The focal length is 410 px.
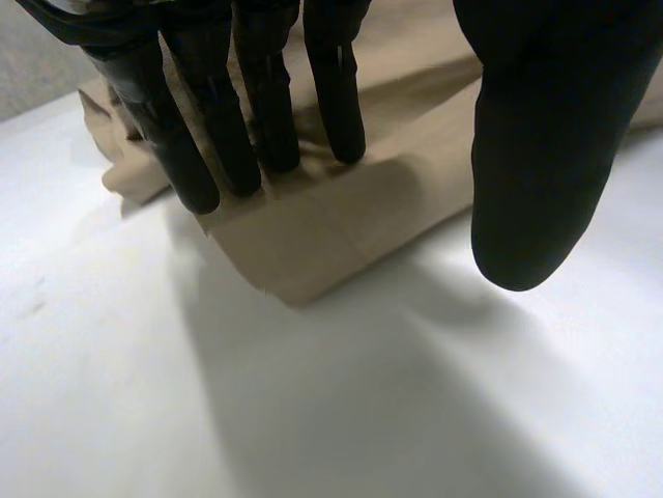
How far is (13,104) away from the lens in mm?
623

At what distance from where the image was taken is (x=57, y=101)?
62.2 cm

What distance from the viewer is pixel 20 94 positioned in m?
0.620

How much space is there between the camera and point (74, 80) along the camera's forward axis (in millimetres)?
641

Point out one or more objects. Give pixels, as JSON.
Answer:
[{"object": "cloth", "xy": [312, 239]}]

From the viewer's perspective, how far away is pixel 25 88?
2.033 ft
